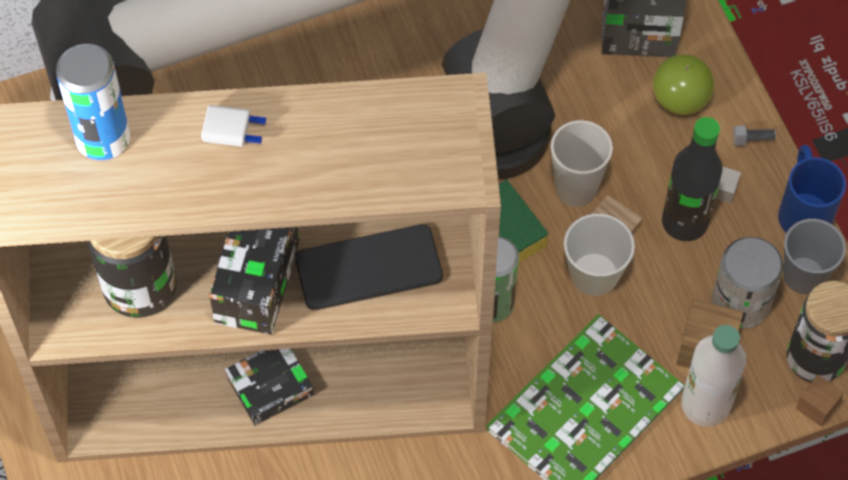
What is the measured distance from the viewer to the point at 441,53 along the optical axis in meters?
2.78

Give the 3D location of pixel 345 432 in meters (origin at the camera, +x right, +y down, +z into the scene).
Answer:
(-0.094, 0.230, 2.519)

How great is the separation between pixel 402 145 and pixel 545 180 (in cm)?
66.0

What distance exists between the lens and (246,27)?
2301 millimetres

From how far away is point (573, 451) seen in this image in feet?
8.23

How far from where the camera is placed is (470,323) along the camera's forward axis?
2.28 m

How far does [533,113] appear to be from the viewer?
2.59m

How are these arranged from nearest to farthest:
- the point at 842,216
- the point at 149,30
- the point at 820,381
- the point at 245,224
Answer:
the point at 245,224 < the point at 149,30 < the point at 820,381 < the point at 842,216

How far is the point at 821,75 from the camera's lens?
11.754ft

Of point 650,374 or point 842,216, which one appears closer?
point 650,374

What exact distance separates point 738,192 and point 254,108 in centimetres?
83.6

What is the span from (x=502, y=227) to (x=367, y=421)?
0.30 metres

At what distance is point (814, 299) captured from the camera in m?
2.45

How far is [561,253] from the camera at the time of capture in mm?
2647

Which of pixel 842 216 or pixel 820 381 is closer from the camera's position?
pixel 820 381

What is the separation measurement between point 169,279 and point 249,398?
11.90 inches

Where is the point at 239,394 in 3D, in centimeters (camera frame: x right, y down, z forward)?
(-22.0, 18.5, 251.4)
